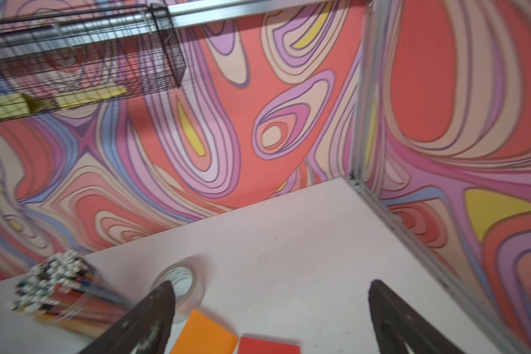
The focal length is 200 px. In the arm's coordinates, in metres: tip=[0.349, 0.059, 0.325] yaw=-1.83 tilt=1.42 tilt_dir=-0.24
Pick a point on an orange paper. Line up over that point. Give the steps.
Orange paper: pixel (205, 335)
Going straight down, the gripper lands: below the image
Error right in the image ~ -0.179 m
Error up in the image ~ 0.095 m
Image right, in the arm's axes = (cos(yaw), sin(yaw)) = (cos(-1.83), sin(-1.83)) = (-0.256, -0.967)
Image up, in the arm's axes = (-sin(yaw), cos(yaw)) = (0.967, -0.256)
Move = error right * image right + error up * image up = -0.179 * (-0.256, -0.967) + 0.095 * (0.967, -0.256) = (0.138, 0.149) m
Goal = tip + move = (0.349, 0.059) + (0.138, 0.149) = (0.487, 0.208) m
Distance to move = sqrt(0.138**2 + 0.149**2) = 0.203 m
Lined up before moving (within 0.02 m)? 0.203 >= 0.02, so no
